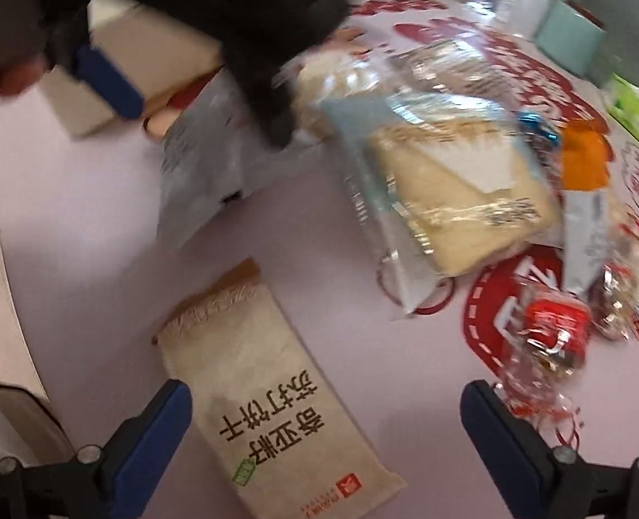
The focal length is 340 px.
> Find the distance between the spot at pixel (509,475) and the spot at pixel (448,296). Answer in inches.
About 4.5 in, straight-line.
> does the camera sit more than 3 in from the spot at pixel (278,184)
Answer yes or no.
yes
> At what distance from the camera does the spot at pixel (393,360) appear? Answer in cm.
Approximately 15.3 cm.
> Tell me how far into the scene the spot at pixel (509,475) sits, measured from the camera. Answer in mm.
Close to 66 mm.
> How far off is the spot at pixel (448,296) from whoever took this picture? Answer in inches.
Roughly 6.8 in.
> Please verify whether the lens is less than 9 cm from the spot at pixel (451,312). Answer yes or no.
no
